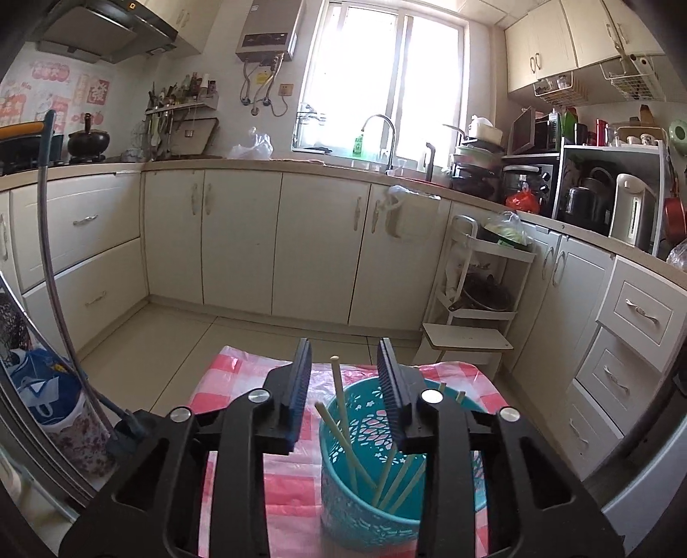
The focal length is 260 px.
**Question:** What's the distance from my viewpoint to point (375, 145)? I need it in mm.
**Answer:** 1527 millimeters.

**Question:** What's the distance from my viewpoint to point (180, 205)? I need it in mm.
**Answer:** 1049 millimeters.

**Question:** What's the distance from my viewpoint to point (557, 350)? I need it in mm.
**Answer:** 733 millimeters.

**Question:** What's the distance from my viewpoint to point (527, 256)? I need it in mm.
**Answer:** 909 millimeters.

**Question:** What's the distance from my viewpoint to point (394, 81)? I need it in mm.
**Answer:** 1389 millimeters.

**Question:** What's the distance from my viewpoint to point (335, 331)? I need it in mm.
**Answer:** 1300 millimeters.

